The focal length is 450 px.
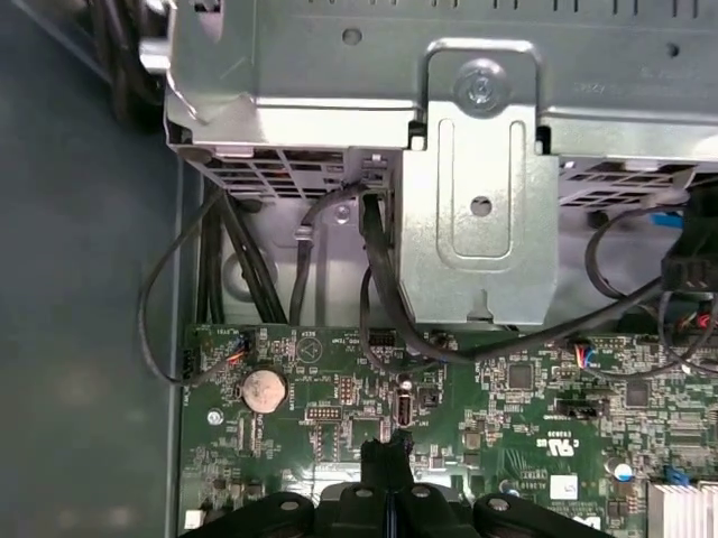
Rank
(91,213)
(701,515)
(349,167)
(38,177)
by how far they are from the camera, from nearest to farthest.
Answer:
(38,177), (91,213), (349,167), (701,515)

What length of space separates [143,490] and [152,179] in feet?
0.420

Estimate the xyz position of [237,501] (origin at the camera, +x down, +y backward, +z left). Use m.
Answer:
(0.109, -0.212, 0.058)

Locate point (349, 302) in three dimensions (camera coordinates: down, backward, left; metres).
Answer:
(0.014, -0.231, 0.004)

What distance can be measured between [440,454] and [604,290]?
0.361 feet

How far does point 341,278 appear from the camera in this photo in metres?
0.231

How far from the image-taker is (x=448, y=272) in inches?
5.33

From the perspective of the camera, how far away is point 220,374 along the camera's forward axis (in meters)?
0.215

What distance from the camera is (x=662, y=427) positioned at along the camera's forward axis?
21.7 cm

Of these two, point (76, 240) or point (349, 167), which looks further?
point (349, 167)

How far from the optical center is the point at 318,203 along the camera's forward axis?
0.216m

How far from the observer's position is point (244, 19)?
0.128m

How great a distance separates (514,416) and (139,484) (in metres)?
0.170

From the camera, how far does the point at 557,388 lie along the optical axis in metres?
0.217

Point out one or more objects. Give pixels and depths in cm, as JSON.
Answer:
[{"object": "metal bracket", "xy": [481, 202], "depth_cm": 13.6}, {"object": "motherboard", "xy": [494, 416], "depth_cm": 21.6}]

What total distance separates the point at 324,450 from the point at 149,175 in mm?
147

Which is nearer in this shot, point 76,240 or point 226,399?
point 76,240

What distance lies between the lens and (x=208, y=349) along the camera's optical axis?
0.704 ft
